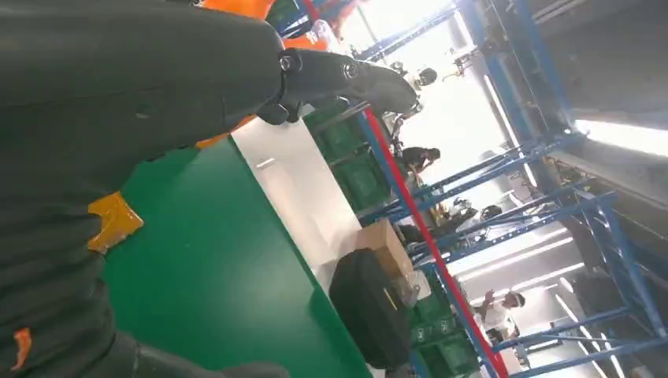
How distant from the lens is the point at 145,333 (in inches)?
13.55
